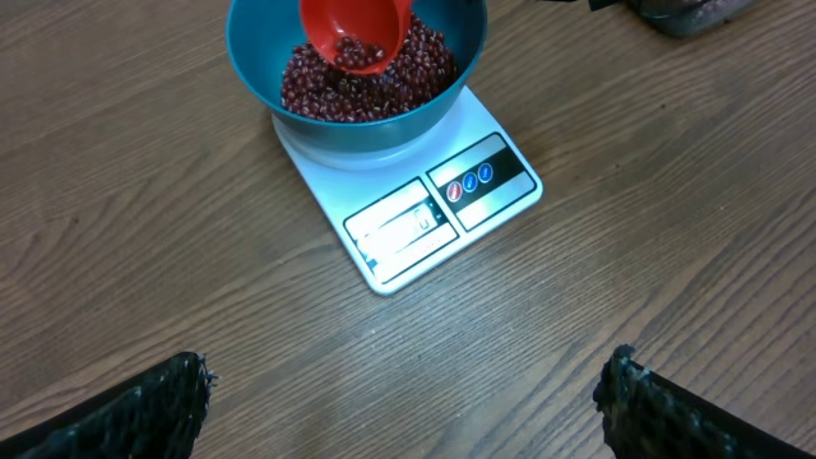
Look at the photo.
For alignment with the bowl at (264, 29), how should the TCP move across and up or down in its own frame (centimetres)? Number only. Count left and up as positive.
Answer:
10.3, 7.2
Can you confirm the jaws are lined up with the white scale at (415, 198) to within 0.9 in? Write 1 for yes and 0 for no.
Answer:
0
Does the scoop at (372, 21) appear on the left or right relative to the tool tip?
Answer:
left
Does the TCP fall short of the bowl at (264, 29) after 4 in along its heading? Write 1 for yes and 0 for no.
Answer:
1
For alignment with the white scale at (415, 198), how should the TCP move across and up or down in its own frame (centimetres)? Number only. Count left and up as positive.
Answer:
-0.3, -4.1
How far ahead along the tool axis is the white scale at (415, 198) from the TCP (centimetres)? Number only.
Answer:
21.7
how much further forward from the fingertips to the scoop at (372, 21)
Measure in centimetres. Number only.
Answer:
21.8
